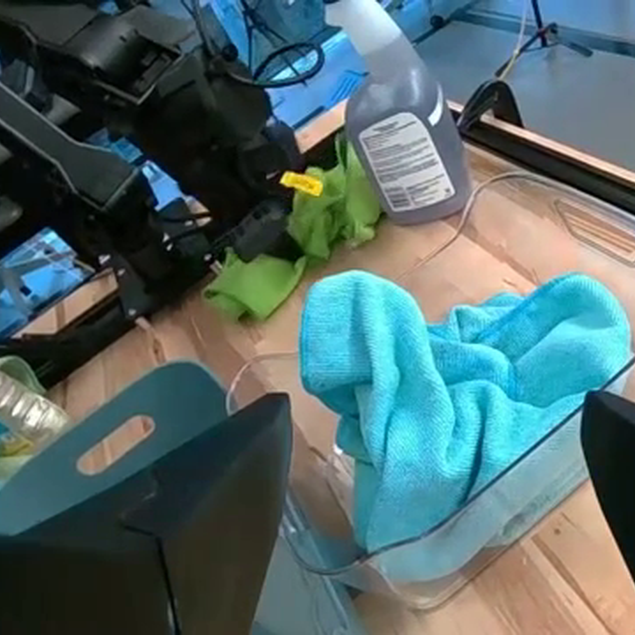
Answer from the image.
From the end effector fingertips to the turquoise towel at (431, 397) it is two hundred six millimetres.
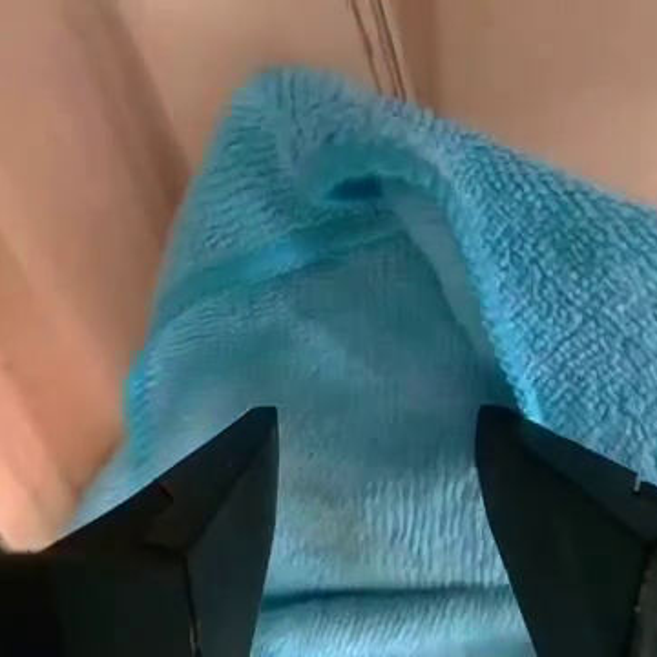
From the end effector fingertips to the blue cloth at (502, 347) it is twenty-five millimetres.
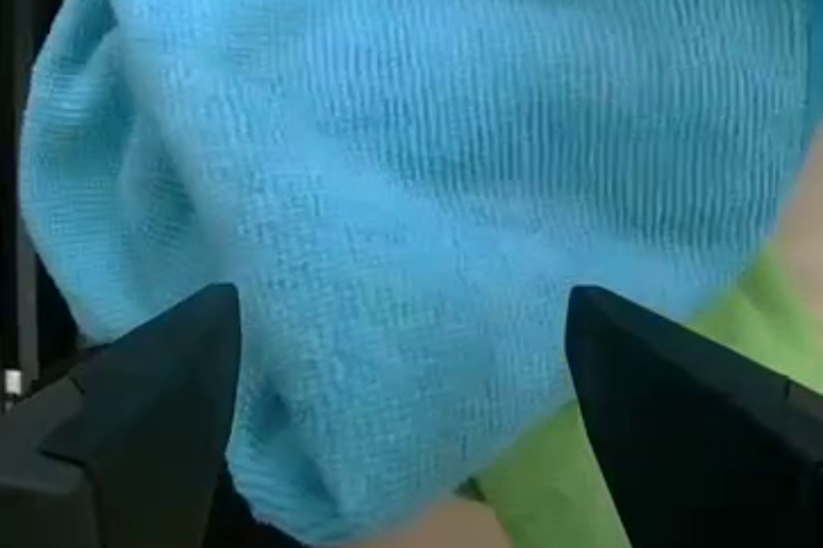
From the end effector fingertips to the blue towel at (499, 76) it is fifty-five millimetres.
